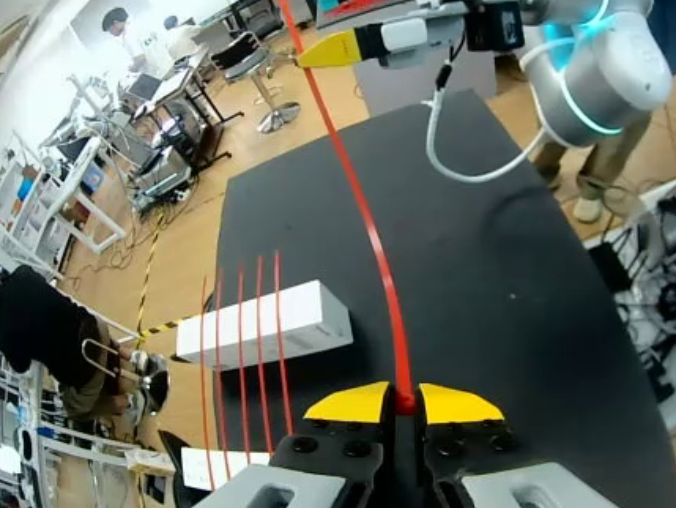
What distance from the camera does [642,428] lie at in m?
0.258

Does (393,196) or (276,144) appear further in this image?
(276,144)

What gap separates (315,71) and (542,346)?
3.108 m

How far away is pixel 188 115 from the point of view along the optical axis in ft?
8.947

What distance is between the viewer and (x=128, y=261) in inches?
97.44

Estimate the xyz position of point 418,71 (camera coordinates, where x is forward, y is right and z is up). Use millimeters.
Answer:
(1601, 402, 1003)

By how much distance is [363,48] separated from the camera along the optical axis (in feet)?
0.682

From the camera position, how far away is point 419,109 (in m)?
0.733

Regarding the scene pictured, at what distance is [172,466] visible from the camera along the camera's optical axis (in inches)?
52.04

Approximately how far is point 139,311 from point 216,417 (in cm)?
196.2

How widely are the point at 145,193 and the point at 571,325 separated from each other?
9.770 ft

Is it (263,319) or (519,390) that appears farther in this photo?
(263,319)

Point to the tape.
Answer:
(377,248)

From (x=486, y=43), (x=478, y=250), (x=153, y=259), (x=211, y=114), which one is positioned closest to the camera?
(x=486, y=43)

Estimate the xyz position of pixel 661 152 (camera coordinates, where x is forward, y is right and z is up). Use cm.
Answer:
(111.2, 172.6, 56.3)

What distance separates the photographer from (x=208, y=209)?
7.572 feet

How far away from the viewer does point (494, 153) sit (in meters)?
0.580

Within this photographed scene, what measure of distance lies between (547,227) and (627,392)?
0.296 meters
